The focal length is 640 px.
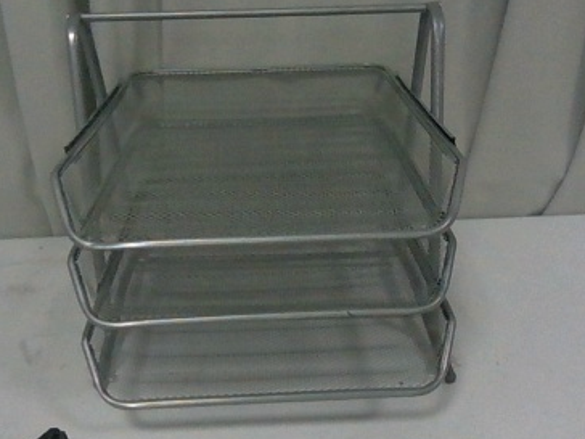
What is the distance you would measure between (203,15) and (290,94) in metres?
0.125

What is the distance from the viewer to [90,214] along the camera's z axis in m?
0.424

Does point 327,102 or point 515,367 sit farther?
point 327,102

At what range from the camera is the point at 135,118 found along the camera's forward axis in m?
0.679

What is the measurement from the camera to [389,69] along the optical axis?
0.698 meters

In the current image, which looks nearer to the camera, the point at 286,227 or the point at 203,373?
the point at 286,227

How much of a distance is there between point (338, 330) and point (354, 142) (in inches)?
8.89

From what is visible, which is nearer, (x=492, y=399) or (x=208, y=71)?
(x=492, y=399)

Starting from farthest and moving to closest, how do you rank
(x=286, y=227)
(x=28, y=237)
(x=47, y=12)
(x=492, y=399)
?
(x=28, y=237), (x=47, y=12), (x=492, y=399), (x=286, y=227)

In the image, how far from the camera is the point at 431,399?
49.9 cm

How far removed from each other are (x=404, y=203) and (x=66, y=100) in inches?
14.14

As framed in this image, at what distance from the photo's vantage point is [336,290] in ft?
2.076

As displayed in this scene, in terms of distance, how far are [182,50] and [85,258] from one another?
0.885 ft

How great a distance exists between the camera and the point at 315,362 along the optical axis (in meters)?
0.533

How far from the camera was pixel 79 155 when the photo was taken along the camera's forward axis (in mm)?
439

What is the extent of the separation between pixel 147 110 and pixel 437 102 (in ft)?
0.986

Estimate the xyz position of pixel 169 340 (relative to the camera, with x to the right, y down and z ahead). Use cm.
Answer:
(-10.9, 10.7, 55.6)

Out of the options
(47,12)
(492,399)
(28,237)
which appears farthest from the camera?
(28,237)

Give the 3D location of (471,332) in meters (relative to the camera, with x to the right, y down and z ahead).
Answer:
(0.163, 0.103, 0.585)

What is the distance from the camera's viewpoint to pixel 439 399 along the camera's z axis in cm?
49.9

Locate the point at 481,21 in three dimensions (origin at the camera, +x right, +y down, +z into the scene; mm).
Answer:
(191, -199, 685)

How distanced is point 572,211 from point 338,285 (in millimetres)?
323

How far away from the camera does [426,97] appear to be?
0.674 meters
